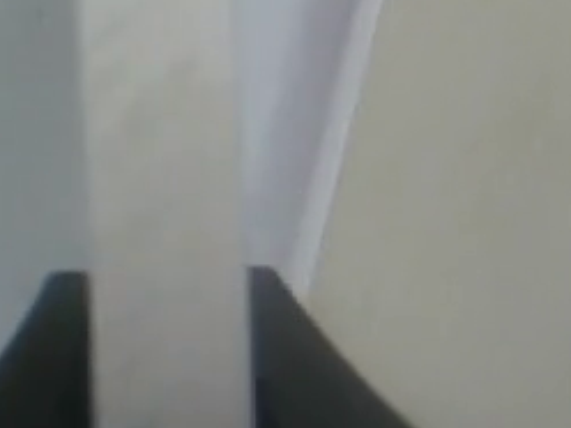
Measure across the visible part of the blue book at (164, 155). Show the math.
Physical span ≈ 1.3 cm
Opposite edges: (86, 157), (238, 155)
Apparent span = √((238 − 86)² + (157 − 155)²) = 152 px
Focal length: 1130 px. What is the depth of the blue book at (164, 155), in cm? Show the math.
Distance from the camera = focal length × physical span / apparent span = 1130 × 1.3 / 152 = 9.7 cm
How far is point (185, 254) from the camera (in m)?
0.09
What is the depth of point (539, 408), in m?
0.32
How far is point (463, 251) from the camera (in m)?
0.32
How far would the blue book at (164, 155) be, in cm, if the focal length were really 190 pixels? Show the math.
Distance from the camera = focal length × physical span / apparent span = 190 × 1.3 / 152 = 1.6 cm
